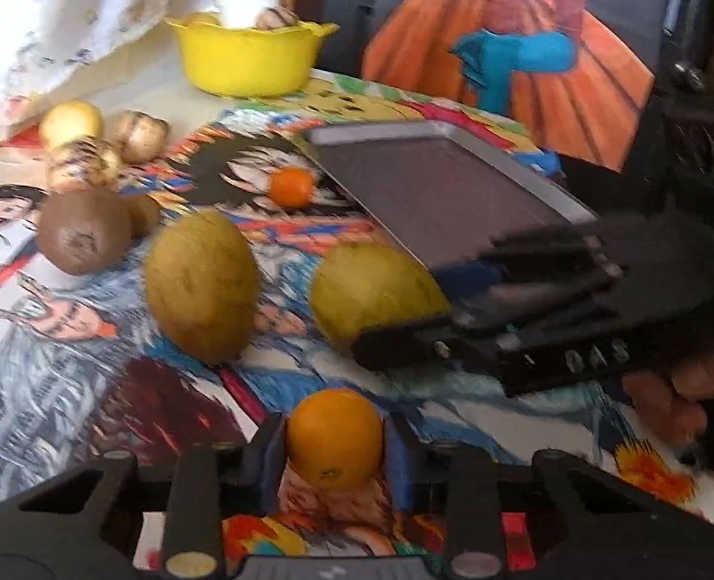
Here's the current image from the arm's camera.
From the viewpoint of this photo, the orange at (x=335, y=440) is 5.3 in away.
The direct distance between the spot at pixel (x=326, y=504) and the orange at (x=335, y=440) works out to 1.8 in.
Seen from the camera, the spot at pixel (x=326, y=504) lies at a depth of 6.4 in.
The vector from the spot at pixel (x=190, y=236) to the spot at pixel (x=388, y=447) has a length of 4.9 in.
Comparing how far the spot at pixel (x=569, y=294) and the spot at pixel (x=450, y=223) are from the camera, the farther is the spot at pixel (x=450, y=223).
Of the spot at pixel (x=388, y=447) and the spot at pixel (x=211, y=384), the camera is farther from the spot at pixel (x=211, y=384).
